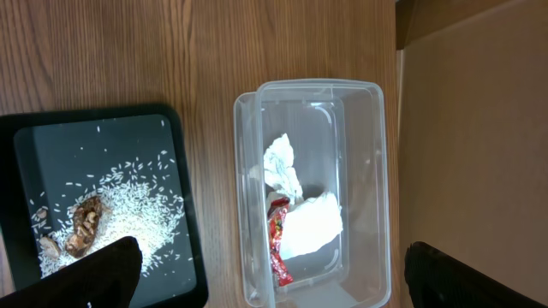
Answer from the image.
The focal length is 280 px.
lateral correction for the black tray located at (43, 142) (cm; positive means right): -27
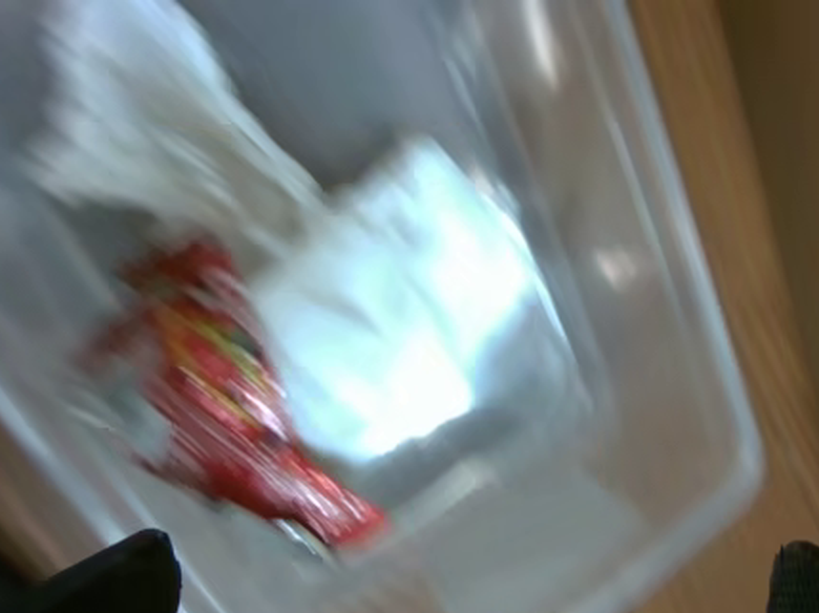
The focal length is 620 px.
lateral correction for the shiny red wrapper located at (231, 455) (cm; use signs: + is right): -8
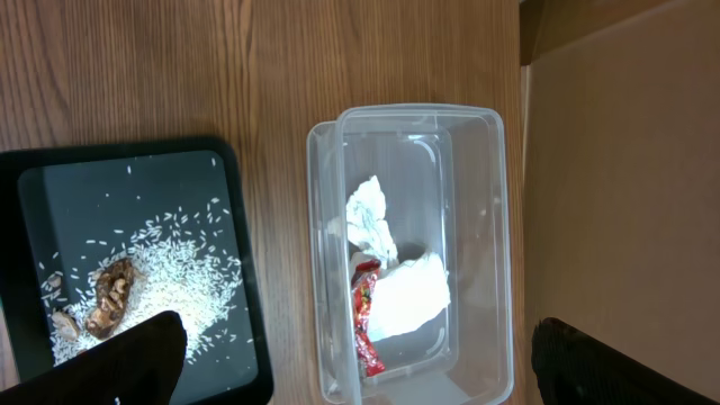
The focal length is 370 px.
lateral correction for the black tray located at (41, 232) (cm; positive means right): -28
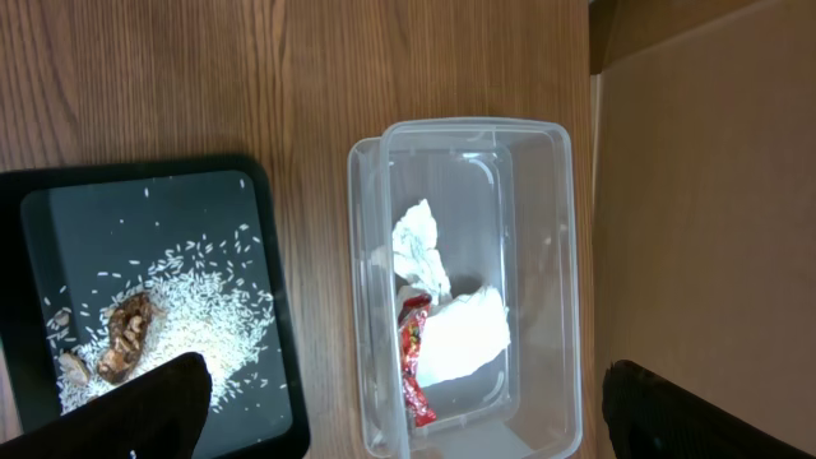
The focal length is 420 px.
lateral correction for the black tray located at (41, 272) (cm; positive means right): -28
